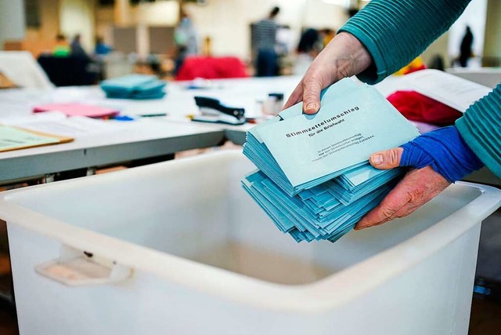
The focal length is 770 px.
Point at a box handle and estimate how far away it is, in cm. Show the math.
Pixel: (83, 269)
Endpoints: (37, 265), (131, 273)
Size in pixels = sqrt((131 - 37)**2 + (273 - 265)**2) = 94 px
Real size ~ 12.1 cm
Depth = focal length * real size / size in pixels = 770 * 12.1 / 94 = 99.1 cm
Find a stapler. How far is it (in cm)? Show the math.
Pixel: (218, 112)
Endpoints: (196, 105), (245, 118)
Size in pixels = sqrt((245 - 196)**2 + (118 - 105)**2) = 51 px
Real size ~ 13.0 cm
Depth = focal length * real size / size in pixels = 770 * 13.0 / 51 = 196.3 cm
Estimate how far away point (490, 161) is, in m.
1.152
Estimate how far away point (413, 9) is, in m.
1.530
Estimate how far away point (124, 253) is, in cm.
94.3
